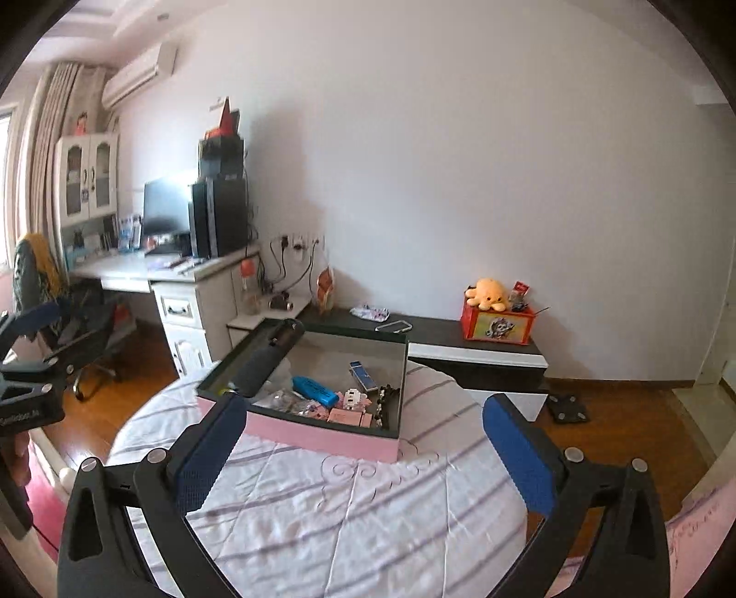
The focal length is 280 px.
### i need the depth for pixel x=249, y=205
1355 mm

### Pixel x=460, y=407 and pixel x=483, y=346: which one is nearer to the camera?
pixel x=460, y=407

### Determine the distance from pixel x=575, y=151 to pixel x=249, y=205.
1735 mm

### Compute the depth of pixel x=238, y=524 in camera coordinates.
214 mm

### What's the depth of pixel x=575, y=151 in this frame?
936 mm

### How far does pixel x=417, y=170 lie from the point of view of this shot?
1158 mm

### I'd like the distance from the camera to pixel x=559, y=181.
1024 mm

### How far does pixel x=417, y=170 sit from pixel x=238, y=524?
1343 mm

